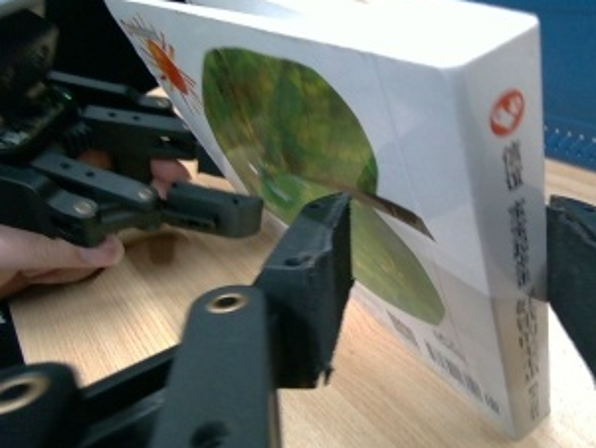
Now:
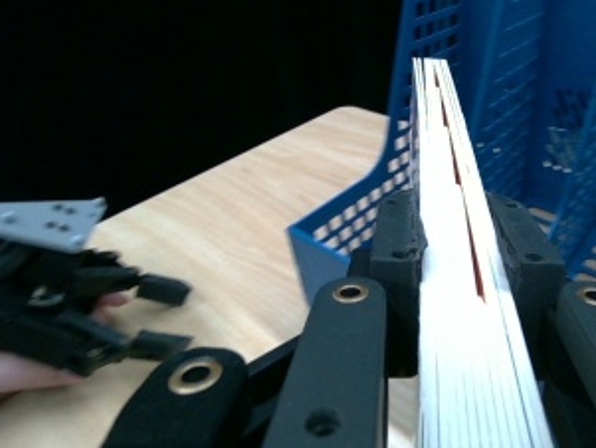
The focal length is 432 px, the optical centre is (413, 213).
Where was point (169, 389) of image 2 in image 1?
on the gripper
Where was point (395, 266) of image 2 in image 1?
on the gripper
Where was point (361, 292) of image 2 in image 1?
on the gripper
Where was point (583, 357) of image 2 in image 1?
on the gripper
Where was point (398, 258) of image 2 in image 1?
on the gripper
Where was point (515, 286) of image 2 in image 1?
on the gripper
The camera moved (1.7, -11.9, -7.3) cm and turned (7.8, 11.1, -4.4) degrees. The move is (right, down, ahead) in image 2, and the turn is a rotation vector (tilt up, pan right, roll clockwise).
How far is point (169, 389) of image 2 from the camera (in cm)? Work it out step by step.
In image 1: it moves with the camera, so can't triangulate
Depth ≈ 5.5 cm
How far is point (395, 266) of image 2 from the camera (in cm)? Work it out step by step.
In image 1: it moves with the camera, so can't triangulate
Depth ≈ 7.8 cm
